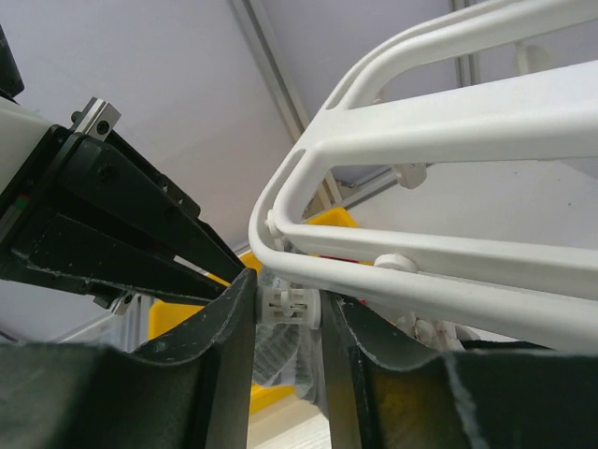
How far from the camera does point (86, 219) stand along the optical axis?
0.143m

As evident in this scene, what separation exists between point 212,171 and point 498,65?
0.527 m

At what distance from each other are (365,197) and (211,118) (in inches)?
12.47

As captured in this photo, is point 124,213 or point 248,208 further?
point 248,208

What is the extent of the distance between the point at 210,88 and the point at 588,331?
0.578 meters

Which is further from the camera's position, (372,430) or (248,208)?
(248,208)

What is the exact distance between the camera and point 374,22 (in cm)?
58.1

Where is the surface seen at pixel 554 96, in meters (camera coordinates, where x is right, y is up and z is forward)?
(0.056, 0.028, 0.079)

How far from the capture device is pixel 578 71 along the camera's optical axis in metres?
0.081

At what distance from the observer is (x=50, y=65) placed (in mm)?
488

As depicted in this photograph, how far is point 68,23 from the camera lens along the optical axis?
47.0 centimetres

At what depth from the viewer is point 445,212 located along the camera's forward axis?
602 millimetres

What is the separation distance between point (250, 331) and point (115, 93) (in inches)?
20.95

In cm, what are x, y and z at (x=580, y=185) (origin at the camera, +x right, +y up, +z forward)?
(41.9, 6.2, 53.8)

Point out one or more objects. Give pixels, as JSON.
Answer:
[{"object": "hanger", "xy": [439, 123]}]

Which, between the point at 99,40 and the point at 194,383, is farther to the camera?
the point at 99,40

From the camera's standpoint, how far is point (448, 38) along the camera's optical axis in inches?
5.34

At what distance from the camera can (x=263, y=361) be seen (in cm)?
16.2
